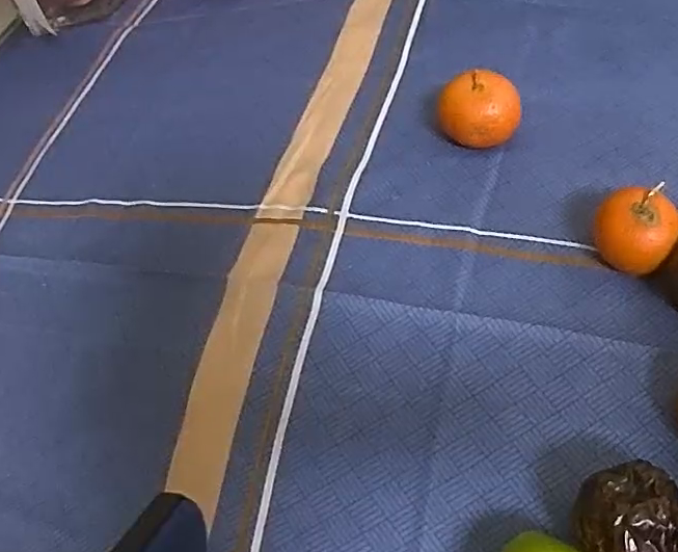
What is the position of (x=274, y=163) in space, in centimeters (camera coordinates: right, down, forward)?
(-3.4, -5.8, 32.6)

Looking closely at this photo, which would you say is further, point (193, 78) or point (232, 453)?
point (193, 78)

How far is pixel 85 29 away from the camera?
490 mm

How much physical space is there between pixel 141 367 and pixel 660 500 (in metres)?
0.219

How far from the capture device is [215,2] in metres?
0.448

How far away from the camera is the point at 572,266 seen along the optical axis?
0.249 m

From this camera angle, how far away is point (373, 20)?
37.6 centimetres

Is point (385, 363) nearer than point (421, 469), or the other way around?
point (421, 469)

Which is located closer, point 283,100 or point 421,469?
point 421,469

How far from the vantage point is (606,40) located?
0.319m

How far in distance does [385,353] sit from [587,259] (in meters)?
0.092

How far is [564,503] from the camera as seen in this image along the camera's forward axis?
0.654 feet

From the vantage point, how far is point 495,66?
0.326 m

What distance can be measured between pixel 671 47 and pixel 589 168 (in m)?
0.110

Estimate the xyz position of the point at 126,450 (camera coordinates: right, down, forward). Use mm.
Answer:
(-94, 73, 258)

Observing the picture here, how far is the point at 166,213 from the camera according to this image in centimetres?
32.8

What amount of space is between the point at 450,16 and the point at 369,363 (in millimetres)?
228

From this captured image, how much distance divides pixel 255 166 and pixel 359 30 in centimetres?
11.7

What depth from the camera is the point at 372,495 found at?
22.0 cm

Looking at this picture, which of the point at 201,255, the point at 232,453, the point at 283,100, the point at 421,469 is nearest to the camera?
the point at 421,469

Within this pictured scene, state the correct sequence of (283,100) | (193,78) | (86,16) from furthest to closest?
1. (86,16)
2. (193,78)
3. (283,100)

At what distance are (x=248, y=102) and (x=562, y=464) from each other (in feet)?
0.863

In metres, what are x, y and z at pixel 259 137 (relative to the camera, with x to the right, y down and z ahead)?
(-0.045, -0.075, 0.342)
